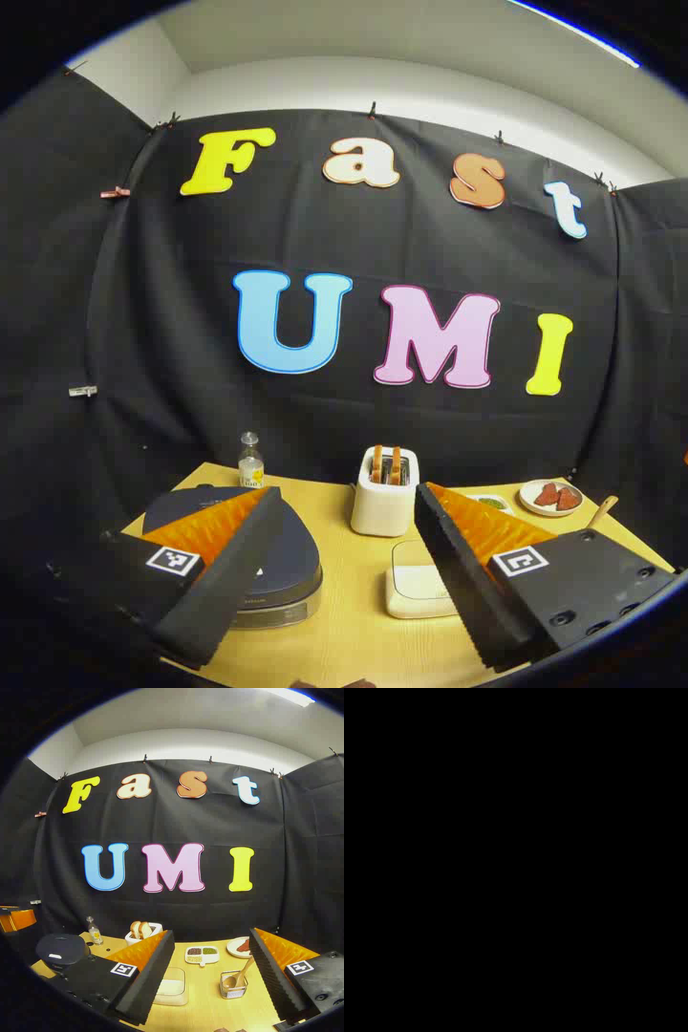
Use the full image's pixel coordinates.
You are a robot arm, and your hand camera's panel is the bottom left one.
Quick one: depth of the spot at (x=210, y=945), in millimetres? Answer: approx. 679mm
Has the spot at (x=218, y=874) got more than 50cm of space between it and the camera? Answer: yes
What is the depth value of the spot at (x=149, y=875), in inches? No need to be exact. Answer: approx. 34in
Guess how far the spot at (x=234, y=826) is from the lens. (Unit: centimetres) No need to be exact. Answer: approx. 90cm
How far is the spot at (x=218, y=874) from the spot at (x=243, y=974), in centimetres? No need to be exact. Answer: approx. 65cm
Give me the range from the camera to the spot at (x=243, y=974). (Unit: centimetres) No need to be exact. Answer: approx. 31cm
